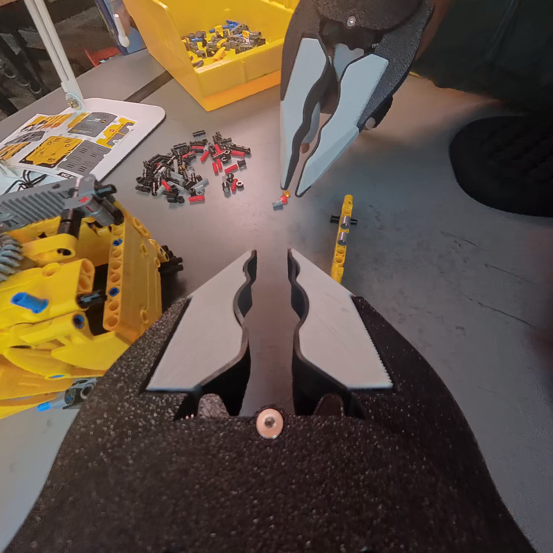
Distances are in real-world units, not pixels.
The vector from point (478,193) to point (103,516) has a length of 30.0 cm.
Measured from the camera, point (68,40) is 225.5 cm away.
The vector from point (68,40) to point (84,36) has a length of 16.9 cm.
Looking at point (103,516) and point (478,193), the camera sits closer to point (103,516).
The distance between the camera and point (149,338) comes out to 7.7 cm.
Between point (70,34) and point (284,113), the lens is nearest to point (284,113).
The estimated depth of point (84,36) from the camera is 225.1 cm.
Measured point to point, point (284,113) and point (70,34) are 378.2 cm apart.
